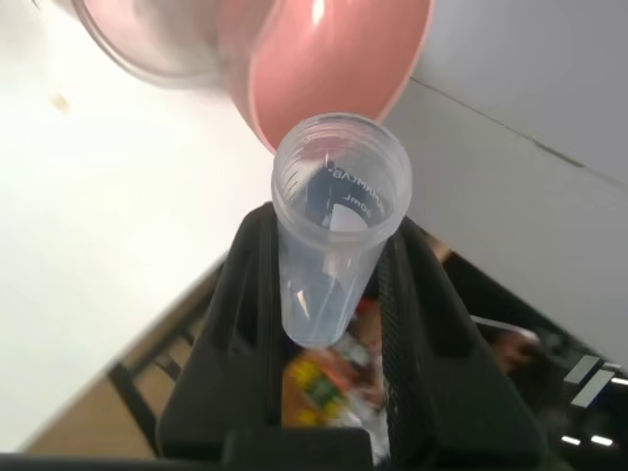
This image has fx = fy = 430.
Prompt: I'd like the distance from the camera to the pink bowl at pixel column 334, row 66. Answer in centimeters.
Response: The camera is 32.0cm from the pink bowl at pixel column 334, row 66.

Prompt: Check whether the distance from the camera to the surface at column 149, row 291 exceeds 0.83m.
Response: no

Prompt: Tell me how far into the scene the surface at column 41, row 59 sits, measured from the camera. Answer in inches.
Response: Looks like 8.0in.

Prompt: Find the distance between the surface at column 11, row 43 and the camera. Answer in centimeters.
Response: Around 19.1cm.

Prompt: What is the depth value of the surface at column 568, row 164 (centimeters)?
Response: Roughly 40.1cm from the viewpoint.

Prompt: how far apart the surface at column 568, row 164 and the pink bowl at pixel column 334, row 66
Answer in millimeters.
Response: The distance is about 241mm.

